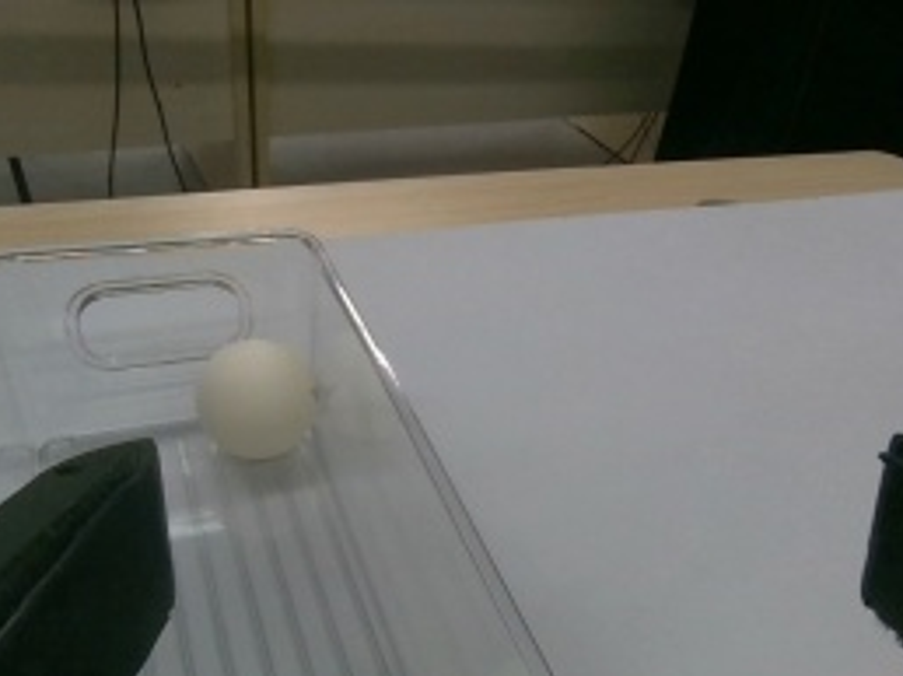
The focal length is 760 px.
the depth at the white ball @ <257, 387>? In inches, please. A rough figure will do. 10
